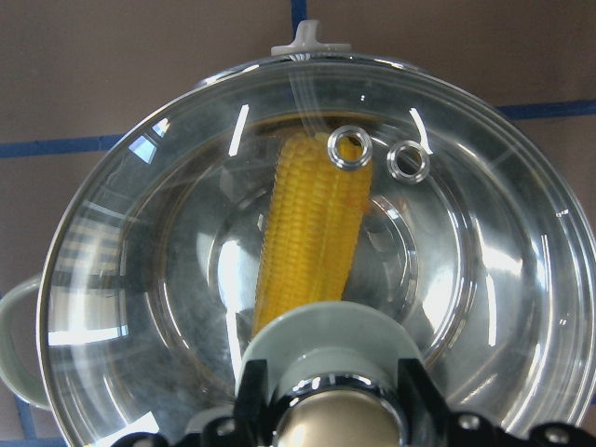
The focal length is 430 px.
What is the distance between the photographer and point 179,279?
262 millimetres

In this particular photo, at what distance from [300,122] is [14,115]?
214 mm

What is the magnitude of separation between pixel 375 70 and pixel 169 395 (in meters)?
0.193

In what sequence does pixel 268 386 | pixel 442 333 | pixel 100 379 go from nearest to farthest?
1. pixel 268 386
2. pixel 100 379
3. pixel 442 333

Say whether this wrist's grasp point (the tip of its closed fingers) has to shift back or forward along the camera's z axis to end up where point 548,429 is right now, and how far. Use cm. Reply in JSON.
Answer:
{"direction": "back", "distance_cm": 5.6}

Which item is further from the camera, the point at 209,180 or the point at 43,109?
the point at 43,109

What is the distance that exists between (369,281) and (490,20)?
0.190m

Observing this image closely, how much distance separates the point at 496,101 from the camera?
294 millimetres

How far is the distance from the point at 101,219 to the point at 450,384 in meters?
0.207

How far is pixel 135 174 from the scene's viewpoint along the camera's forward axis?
0.176m

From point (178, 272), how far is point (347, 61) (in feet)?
0.527

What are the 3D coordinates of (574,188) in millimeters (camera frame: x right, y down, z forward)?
(196, -23, 311)

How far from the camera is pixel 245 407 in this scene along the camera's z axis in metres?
0.122

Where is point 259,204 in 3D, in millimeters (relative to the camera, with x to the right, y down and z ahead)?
(-28, -10, 269)

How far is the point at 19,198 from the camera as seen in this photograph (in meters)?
0.300

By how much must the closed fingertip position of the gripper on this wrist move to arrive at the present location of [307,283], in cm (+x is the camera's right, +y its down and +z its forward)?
(-0.9, -2.7, 6.4)

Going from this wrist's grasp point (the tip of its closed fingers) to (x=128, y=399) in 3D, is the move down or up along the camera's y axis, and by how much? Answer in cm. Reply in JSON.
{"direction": "down", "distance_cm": 2.7}

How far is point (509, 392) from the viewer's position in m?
0.216

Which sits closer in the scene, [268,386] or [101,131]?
[268,386]

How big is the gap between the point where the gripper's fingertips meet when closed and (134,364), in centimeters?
11.2

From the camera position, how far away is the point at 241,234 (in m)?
0.275

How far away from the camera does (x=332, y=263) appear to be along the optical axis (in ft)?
0.731

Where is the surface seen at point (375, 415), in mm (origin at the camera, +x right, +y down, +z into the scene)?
(21, 58, 128)

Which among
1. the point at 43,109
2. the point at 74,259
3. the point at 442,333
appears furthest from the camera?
the point at 43,109

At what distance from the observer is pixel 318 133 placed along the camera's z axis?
8.10 inches

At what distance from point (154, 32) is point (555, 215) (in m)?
0.255

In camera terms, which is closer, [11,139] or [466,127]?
[466,127]
